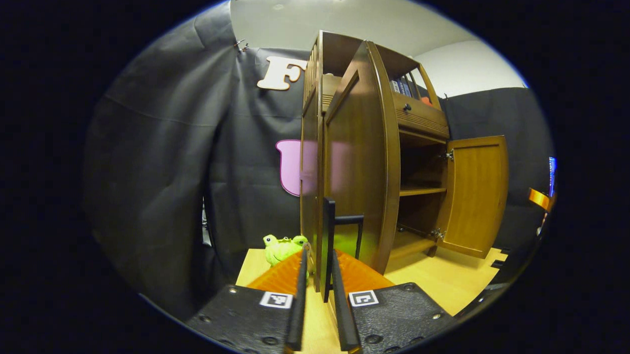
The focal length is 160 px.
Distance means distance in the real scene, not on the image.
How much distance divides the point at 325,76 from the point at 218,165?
537 millimetres

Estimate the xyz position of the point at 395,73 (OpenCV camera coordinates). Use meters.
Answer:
(0.451, -0.672, 0.638)

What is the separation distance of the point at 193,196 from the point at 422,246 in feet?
2.873

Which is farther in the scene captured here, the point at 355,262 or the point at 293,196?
the point at 293,196

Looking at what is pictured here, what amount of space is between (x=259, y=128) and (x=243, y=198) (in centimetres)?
38.0

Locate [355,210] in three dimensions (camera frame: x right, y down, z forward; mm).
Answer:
(46, 43, 175)

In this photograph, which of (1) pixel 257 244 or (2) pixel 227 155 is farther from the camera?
(1) pixel 257 244

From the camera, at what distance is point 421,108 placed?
42.7 cm

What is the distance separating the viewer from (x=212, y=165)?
54.2cm

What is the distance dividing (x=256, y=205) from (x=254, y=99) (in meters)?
0.593

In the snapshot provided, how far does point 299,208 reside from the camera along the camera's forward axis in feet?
2.429

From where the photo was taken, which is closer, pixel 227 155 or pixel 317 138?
pixel 317 138

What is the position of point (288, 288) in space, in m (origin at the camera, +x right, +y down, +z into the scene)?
(-0.016, 0.077, 0.073)

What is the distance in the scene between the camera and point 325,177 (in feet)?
1.160

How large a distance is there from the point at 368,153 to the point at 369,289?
0.130 meters

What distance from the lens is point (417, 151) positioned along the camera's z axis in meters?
0.656

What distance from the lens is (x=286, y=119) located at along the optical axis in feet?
2.315

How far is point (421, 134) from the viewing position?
0.434 meters

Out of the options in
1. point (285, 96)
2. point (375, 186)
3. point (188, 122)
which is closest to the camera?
point (375, 186)

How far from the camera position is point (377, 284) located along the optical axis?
0.072m

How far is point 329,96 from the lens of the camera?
0.353m

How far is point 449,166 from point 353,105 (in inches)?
22.34

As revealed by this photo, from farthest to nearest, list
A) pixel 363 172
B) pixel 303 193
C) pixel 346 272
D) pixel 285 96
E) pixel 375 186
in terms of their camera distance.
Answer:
pixel 285 96 > pixel 303 193 > pixel 363 172 > pixel 375 186 > pixel 346 272
